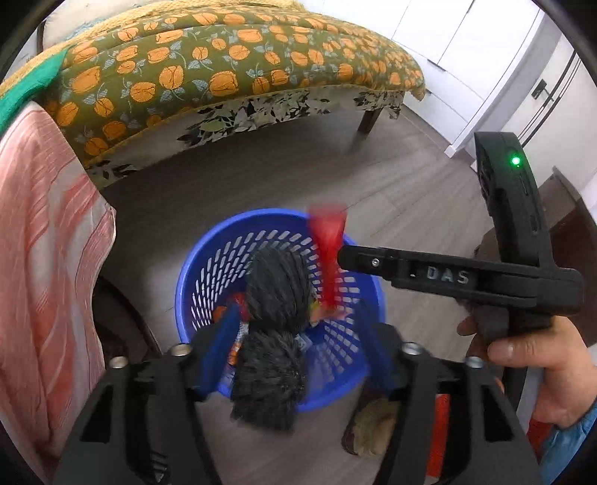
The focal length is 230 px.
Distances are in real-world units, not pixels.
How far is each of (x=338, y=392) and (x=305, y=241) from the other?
0.725ft

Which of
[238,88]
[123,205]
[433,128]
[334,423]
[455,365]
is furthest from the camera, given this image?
[433,128]

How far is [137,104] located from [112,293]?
0.41 m

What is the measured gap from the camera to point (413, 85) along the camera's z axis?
0.60 metres

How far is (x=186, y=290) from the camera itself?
0.23 m

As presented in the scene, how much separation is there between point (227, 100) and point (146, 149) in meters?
0.21

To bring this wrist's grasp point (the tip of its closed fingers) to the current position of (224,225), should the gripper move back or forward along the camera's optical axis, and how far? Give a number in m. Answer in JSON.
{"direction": "forward", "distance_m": 0.145}

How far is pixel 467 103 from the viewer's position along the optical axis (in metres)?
0.91

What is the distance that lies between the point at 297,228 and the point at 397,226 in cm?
52.0

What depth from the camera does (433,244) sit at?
733mm

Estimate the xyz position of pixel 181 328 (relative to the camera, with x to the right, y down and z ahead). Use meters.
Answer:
(-0.121, 0.082, 0.204)

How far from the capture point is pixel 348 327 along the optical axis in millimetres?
334

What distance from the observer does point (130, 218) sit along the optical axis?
50.3 centimetres

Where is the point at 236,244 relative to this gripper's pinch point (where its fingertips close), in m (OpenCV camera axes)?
(-0.089, -0.042, 0.193)

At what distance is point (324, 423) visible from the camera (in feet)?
1.32

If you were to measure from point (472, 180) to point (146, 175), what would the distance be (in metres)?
1.78

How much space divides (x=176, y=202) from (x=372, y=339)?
626mm

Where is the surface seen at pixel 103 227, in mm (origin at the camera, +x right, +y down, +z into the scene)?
(-299, -35, 256)

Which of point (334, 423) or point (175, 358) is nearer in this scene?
point (175, 358)

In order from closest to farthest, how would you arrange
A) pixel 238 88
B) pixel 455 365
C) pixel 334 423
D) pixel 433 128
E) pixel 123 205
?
pixel 455 365, pixel 238 88, pixel 334 423, pixel 123 205, pixel 433 128

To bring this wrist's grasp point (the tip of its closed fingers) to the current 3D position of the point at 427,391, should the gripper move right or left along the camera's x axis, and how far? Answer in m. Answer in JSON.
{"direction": "right", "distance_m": 0.039}

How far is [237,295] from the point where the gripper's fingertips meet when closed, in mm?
307

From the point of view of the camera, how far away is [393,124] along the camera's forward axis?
1.15 metres

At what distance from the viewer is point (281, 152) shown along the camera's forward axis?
0.75 m

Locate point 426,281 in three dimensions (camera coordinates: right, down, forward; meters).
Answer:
(0.063, 0.015, 0.098)

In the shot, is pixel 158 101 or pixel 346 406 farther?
pixel 346 406
